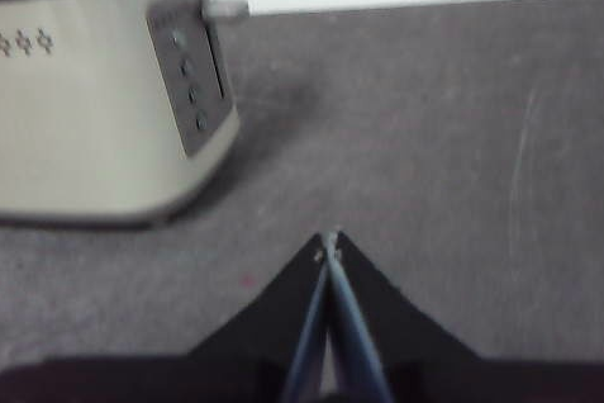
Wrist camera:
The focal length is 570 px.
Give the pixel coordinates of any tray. I'd need a view that shows the tray, and this one doesn't.
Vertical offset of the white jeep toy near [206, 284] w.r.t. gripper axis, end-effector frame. No white jeep toy in view, so I can't say.
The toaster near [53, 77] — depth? 0.333 m
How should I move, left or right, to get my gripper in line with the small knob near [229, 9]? Left
